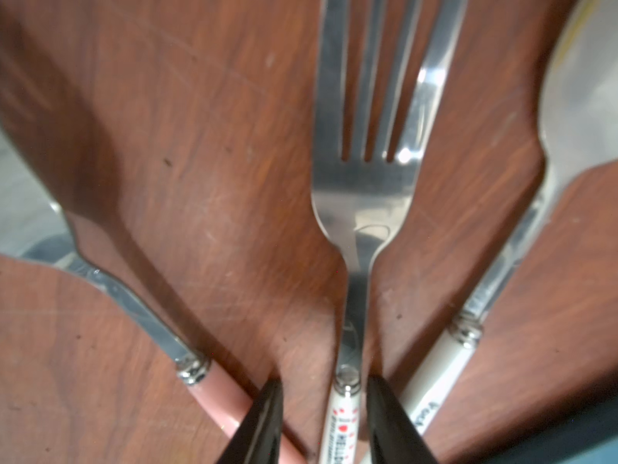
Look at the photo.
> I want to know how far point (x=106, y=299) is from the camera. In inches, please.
~3.0 in
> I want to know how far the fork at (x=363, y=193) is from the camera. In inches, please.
~2.3 in
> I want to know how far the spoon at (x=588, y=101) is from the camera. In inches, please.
~1.8 in
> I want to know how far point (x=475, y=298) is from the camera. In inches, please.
~2.7 in
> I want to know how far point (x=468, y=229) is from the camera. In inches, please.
~2.3 in
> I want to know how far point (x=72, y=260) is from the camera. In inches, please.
~2.7 in
